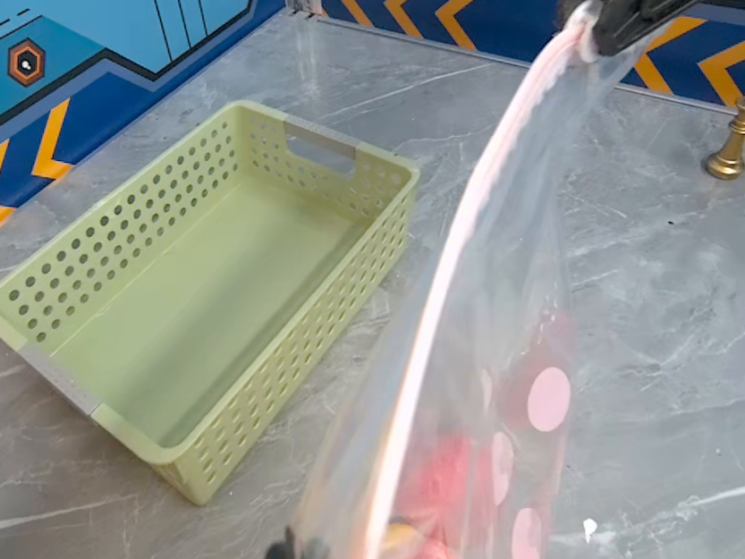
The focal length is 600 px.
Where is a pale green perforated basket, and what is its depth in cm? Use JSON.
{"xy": [181, 308], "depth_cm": 51.7}
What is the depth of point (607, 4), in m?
0.17
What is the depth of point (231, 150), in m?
0.60
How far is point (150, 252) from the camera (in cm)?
55.2
